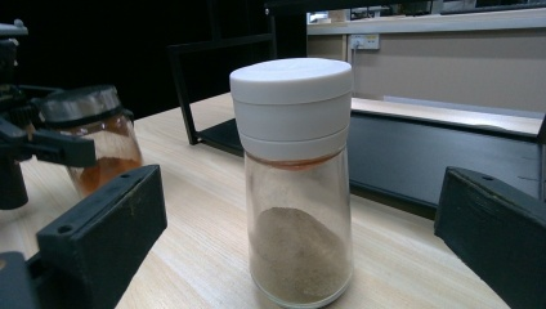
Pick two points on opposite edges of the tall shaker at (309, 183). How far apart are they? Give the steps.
Physical span ≈ 5.5 cm
Endpoints: (246, 183), (348, 183)
Apparent span = 348 - 246 = 102 px
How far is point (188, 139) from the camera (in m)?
0.431
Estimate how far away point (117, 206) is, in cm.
7.1
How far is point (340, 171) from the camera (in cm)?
14.6
